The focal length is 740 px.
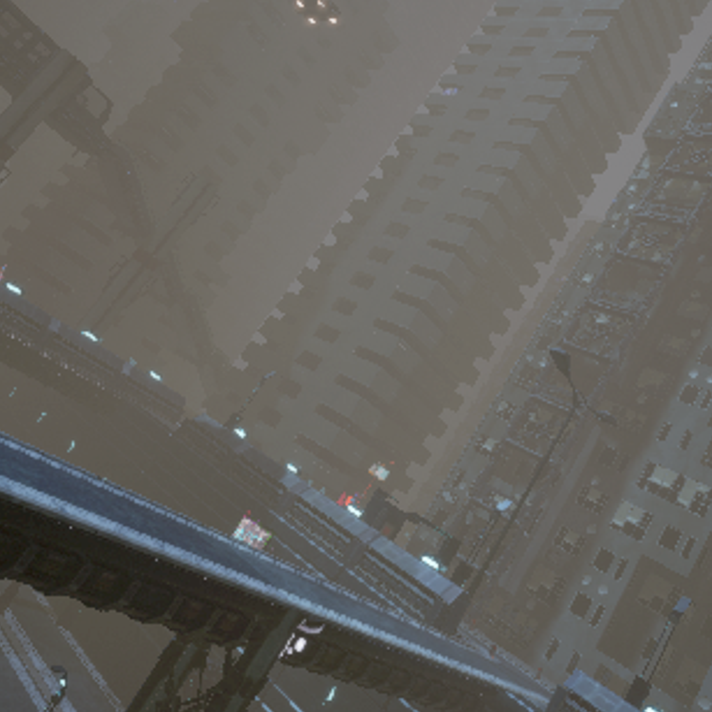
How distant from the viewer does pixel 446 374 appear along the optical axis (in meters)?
70.9

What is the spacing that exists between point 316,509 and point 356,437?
80.2 ft

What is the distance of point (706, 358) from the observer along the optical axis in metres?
46.9

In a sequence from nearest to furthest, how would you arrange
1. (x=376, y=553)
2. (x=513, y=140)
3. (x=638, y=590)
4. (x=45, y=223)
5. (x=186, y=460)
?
(x=376, y=553) → (x=638, y=590) → (x=186, y=460) → (x=513, y=140) → (x=45, y=223)

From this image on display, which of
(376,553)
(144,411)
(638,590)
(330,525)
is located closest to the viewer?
(376,553)

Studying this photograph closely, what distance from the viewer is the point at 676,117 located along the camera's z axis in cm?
5615

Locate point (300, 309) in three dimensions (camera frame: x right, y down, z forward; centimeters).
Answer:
(-507, -467, 7316)

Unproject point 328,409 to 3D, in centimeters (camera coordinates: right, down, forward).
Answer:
(-208, 439, 6500)

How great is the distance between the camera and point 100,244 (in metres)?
76.0

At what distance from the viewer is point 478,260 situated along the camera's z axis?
6691 centimetres

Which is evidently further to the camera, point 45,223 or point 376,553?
point 45,223

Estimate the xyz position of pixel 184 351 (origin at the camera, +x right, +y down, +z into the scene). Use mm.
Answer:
(-16575, -723, 77033)

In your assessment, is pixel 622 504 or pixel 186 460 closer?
pixel 622 504

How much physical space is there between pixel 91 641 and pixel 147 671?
17.4 feet

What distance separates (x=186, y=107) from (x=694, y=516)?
207ft

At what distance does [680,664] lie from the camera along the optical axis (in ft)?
143

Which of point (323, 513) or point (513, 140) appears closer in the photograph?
point (323, 513)

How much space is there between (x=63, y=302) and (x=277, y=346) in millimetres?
20880

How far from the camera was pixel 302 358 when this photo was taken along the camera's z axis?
2744 inches

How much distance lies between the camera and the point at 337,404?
64.0 metres

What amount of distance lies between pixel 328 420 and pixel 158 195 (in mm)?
32621

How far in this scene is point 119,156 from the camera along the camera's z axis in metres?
63.1

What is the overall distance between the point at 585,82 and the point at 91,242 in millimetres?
50560
